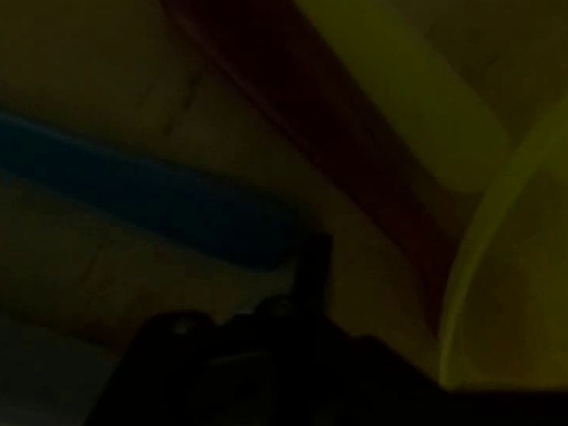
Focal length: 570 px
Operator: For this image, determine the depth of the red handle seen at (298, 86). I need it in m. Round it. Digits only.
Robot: 0.14
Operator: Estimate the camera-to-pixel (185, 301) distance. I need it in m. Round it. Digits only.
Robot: 0.17
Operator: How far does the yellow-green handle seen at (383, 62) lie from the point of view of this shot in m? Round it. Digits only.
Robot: 0.13
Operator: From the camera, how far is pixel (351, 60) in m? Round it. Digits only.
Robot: 0.13
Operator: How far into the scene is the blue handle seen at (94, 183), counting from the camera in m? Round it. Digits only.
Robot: 0.14
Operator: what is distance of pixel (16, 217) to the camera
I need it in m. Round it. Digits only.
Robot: 0.15
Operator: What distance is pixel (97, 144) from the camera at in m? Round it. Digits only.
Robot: 0.14
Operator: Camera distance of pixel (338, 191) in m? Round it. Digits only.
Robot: 0.15
